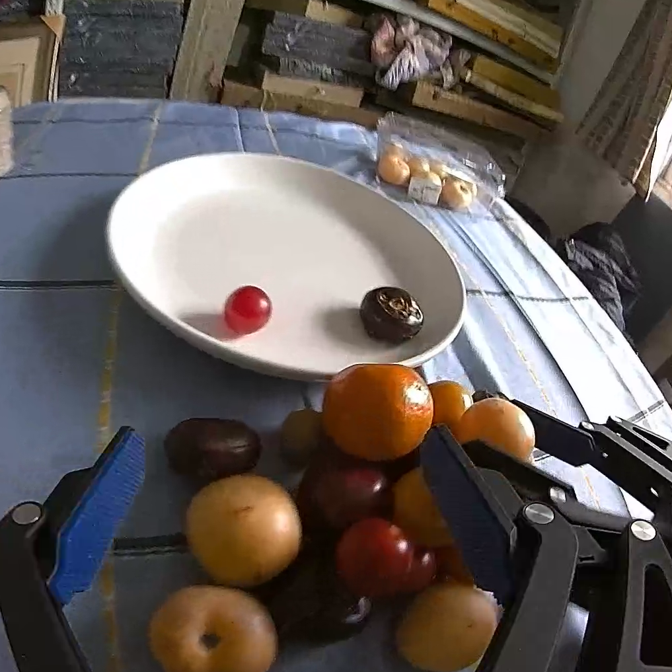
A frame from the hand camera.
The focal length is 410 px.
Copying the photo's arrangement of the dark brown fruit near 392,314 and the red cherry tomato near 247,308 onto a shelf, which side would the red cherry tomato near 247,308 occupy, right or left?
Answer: left
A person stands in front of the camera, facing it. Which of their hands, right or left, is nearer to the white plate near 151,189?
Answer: right
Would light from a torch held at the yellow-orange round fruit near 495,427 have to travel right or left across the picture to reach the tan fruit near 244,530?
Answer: left
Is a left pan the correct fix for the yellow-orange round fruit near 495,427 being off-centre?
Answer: no
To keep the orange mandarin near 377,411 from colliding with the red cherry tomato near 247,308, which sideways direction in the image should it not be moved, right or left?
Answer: left
